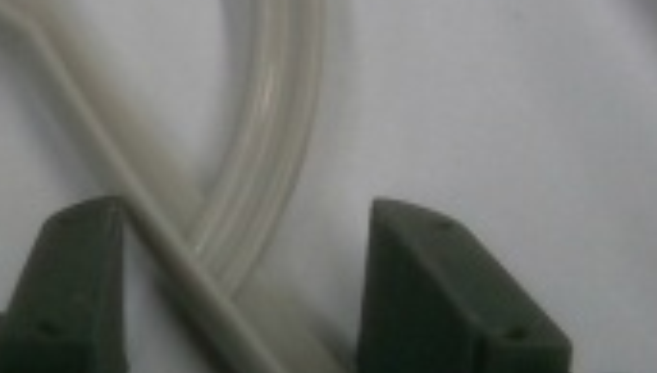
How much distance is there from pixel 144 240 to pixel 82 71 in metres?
0.034

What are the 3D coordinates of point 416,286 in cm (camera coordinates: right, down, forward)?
(0.9, 1.1, 9.2)

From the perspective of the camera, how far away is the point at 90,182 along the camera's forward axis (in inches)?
5.15

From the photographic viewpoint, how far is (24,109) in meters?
0.139

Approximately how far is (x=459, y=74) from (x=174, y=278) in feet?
0.203

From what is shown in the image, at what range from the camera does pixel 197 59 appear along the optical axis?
0.481 feet

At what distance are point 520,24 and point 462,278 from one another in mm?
75

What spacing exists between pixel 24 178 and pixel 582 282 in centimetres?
8.7

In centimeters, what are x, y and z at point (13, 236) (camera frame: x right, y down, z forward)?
(-5.0, 0.8, 12.6)

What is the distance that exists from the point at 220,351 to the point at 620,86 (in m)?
0.076

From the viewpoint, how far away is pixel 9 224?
0.127 meters

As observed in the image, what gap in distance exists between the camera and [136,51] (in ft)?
0.478

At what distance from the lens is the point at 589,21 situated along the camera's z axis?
0.486ft

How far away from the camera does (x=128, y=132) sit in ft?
0.435

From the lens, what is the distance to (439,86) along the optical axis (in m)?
0.148

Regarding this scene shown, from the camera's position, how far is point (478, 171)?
0.462 feet

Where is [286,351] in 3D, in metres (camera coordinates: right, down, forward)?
(-0.006, 0.024, 0.121)
